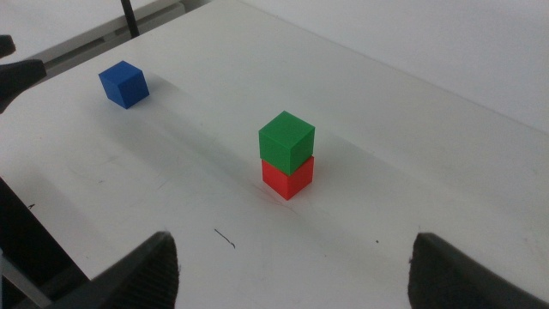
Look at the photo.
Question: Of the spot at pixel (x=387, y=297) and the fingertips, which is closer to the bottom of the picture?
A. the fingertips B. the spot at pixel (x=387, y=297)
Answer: B

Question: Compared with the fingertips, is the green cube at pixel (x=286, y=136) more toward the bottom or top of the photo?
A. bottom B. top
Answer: B

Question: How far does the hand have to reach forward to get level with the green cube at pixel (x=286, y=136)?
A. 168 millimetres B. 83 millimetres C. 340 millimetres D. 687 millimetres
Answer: C

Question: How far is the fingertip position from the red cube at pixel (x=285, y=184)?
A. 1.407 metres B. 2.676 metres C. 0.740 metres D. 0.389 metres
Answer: D

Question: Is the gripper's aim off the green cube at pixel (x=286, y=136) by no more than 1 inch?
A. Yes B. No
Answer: B

